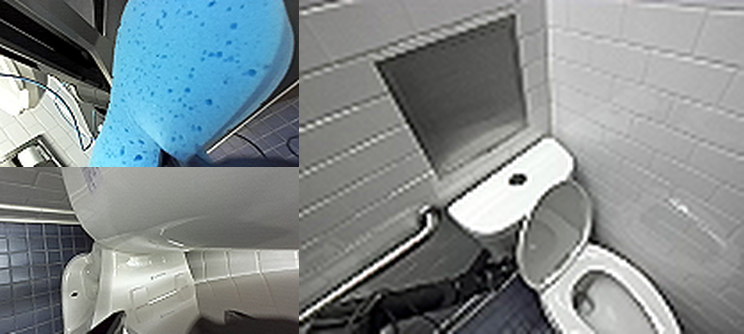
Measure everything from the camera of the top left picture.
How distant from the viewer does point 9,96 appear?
0.543 metres

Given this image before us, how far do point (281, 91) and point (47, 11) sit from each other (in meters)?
0.322

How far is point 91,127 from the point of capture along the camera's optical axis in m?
0.514

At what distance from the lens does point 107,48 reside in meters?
0.244

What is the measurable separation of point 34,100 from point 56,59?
1.586 feet

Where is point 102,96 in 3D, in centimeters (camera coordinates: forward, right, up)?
(32.7, -9.0, -2.5)

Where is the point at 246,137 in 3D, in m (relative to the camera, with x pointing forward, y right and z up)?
(0.647, 0.424, -0.222)

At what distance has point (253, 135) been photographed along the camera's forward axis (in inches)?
24.65

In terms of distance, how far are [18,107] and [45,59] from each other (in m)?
0.527

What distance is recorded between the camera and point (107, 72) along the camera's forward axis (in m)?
0.243

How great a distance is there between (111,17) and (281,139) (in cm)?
72.6

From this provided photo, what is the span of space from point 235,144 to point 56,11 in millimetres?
806

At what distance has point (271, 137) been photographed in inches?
23.28

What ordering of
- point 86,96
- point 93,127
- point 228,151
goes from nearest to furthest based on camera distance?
point 86,96
point 93,127
point 228,151

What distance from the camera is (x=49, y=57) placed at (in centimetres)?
18.5

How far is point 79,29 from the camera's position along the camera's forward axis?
0.202 metres

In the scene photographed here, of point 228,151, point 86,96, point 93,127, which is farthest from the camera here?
point 228,151

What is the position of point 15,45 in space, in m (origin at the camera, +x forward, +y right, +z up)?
(0.157, -0.133, 0.040)

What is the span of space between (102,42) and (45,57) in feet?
0.268

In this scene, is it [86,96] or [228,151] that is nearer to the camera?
[86,96]

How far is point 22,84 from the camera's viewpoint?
0.508 meters

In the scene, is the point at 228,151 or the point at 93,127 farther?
the point at 228,151
